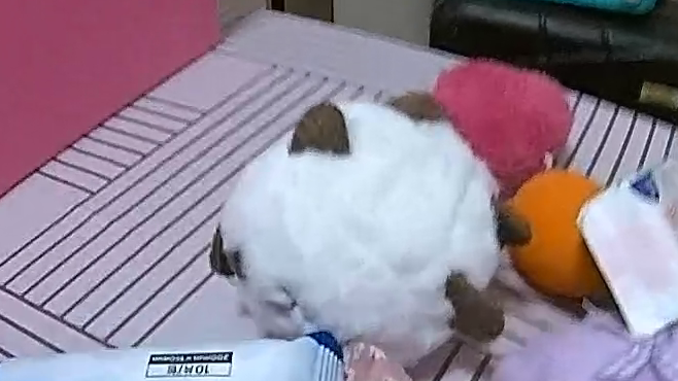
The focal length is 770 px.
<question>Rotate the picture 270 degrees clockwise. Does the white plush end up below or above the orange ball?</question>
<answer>below</answer>
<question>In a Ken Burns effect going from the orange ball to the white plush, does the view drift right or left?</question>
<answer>left</answer>
